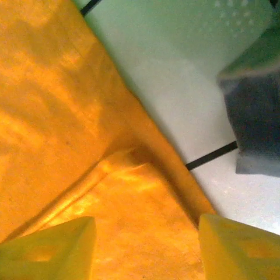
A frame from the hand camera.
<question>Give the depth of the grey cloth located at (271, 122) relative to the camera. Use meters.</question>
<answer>Close to 0.103m.</answer>
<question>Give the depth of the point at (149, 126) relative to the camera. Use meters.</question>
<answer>Close to 0.124m.</answer>
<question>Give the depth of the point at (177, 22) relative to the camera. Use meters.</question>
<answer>Close to 0.109m.</answer>
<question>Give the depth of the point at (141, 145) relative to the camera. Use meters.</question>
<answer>Close to 0.129m.</answer>
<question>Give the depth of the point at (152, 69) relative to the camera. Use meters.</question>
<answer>Close to 0.118m.</answer>
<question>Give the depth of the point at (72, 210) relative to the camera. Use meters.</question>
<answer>Close to 0.155m.</answer>
